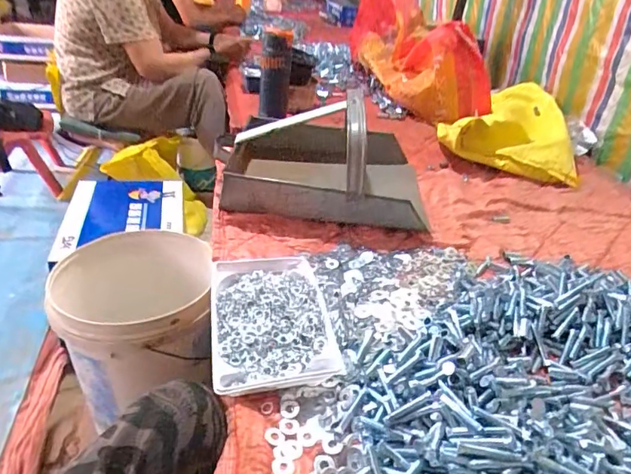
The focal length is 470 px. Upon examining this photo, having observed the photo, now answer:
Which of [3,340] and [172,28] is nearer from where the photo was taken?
[3,340]

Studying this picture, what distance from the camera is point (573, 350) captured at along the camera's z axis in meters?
0.627

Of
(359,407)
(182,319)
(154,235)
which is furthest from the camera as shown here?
(154,235)

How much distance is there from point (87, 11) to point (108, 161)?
44.7cm

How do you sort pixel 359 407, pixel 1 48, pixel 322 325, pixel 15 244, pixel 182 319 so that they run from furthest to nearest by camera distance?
1. pixel 1 48
2. pixel 15 244
3. pixel 182 319
4. pixel 322 325
5. pixel 359 407

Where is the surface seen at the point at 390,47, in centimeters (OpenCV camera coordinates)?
(21.5, -54.0, 135.3)

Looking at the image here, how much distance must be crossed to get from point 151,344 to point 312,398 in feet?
1.123

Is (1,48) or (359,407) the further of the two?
(1,48)

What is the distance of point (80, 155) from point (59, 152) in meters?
0.077

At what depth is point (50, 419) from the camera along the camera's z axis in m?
0.962

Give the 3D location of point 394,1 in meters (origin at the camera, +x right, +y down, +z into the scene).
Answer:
(0.234, -0.693, 1.397)

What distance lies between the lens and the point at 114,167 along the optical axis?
4.592 feet

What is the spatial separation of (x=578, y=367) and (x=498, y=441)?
230 millimetres

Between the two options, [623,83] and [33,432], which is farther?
[623,83]

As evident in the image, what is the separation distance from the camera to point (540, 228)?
885 mm

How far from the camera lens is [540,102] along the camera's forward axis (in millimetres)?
1243

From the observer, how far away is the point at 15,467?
887mm

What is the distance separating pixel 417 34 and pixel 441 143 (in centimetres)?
33.7

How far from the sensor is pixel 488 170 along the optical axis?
1037 mm

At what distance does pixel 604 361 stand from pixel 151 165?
1188 millimetres

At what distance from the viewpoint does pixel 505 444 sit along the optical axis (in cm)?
44.4

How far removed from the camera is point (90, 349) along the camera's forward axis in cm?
77.1

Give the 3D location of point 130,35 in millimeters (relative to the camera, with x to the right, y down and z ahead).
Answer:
(-431, -468, 1099)
